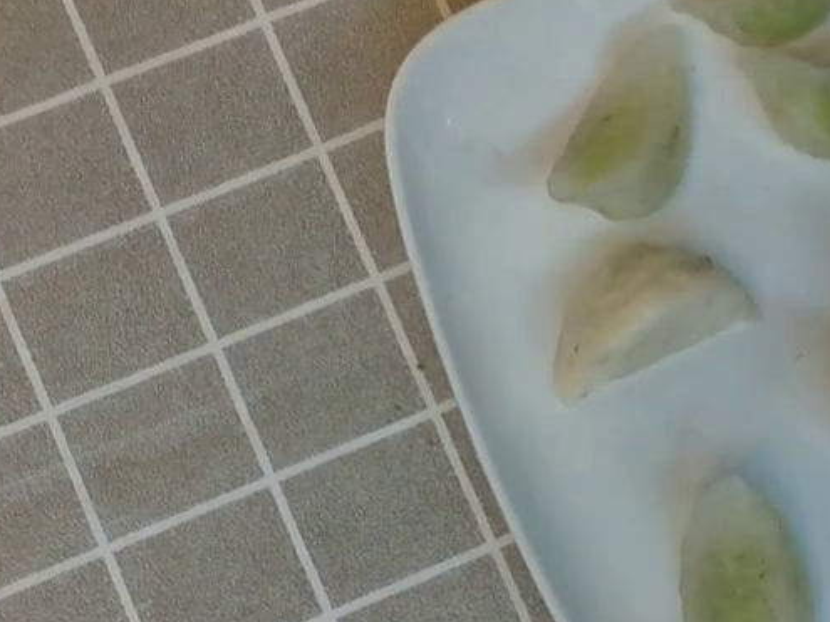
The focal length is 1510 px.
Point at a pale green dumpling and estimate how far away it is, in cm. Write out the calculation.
Position in the image: (745, 579)
Edges: (681, 607), (809, 592)
Size in pixels = sqrt((809 - 681)**2 + (607 - 592)**2) = 129 px
Actual size ~ 3.2 cm
Distance = focal length * actual size / size in pixels = 1510 * 3.2 / 129 = 37.5 cm
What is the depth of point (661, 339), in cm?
38.8
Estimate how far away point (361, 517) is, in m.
0.398
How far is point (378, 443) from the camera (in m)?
0.401
